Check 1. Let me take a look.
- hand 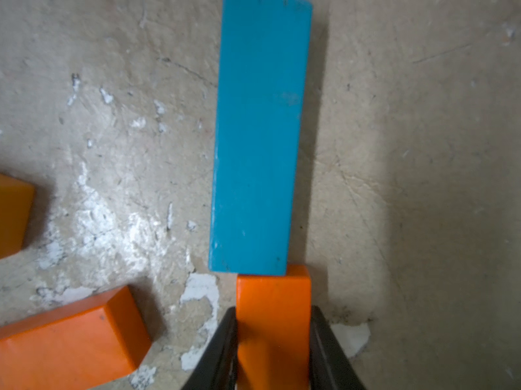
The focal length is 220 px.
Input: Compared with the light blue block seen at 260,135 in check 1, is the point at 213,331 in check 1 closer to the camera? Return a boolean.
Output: False
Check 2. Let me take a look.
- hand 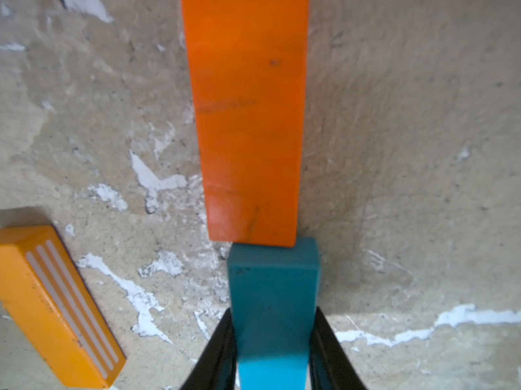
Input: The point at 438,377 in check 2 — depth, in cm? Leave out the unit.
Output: 10.4
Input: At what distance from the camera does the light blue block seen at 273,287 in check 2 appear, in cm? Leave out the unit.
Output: 7.1
